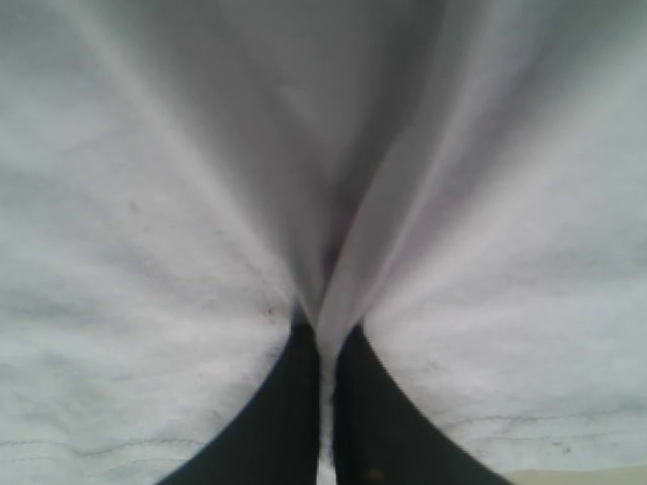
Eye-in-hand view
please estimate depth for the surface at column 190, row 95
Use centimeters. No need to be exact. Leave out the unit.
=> 8
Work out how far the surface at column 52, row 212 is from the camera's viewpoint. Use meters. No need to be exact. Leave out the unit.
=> 0.10
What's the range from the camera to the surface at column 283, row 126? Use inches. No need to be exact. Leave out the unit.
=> 3
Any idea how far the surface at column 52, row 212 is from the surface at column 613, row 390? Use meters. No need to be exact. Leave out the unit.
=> 0.13
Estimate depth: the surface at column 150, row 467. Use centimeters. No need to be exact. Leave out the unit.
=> 16
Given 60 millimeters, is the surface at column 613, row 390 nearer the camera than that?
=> No
